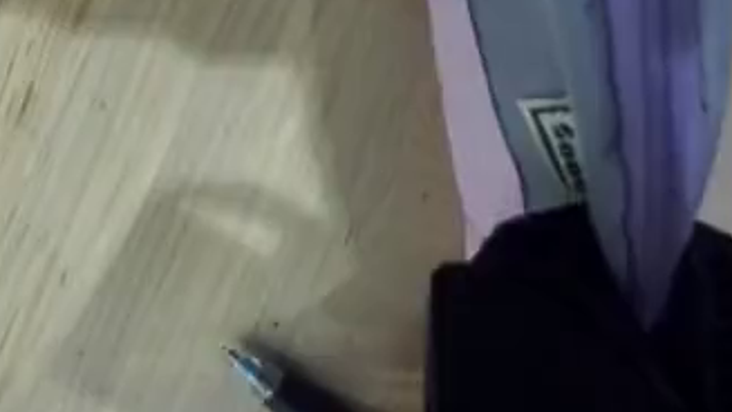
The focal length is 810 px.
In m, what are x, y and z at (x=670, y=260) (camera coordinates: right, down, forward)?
(0.051, 0.009, 0.135)

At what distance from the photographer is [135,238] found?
242 millimetres

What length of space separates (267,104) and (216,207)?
0.034 meters

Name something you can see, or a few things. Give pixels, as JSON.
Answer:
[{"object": "bag", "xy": [585, 7]}]

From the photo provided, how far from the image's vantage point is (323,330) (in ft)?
0.828

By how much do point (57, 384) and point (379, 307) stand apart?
9.7 centimetres

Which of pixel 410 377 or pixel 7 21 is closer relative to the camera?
pixel 7 21

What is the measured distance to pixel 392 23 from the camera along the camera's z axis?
24.0 cm

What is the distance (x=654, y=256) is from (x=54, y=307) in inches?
6.94

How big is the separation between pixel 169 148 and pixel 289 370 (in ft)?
0.250

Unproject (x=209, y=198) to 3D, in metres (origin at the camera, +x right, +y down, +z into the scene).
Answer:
(-0.046, -0.002, 0.243)

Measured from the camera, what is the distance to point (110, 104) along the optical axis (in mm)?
235

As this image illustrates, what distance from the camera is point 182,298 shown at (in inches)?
9.69

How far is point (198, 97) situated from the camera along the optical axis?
0.238 meters

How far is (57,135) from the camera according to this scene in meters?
0.235

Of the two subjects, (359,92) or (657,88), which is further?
(359,92)

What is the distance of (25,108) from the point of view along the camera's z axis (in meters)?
0.233
